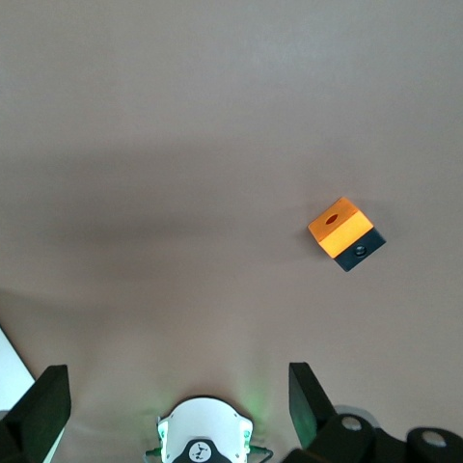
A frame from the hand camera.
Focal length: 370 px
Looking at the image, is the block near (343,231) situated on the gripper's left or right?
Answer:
right
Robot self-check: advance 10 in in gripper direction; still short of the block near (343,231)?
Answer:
yep
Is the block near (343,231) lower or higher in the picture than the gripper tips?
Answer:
higher
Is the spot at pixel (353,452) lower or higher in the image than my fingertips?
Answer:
lower
